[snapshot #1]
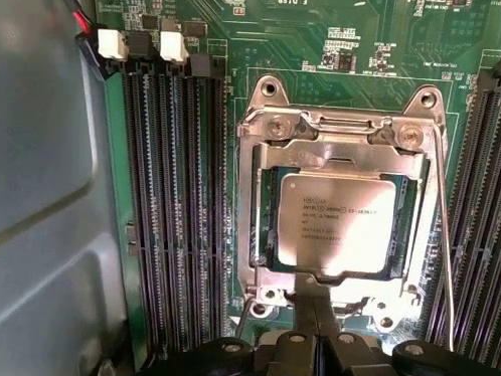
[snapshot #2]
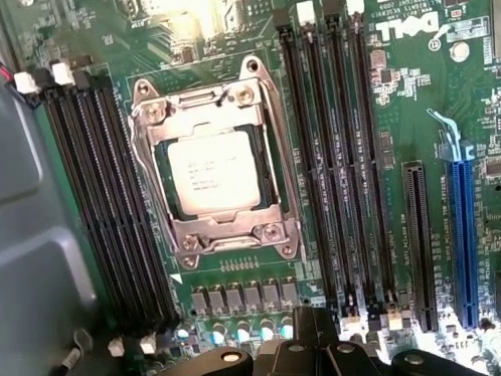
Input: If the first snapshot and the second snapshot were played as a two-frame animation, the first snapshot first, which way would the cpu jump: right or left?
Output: left
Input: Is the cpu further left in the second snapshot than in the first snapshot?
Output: yes
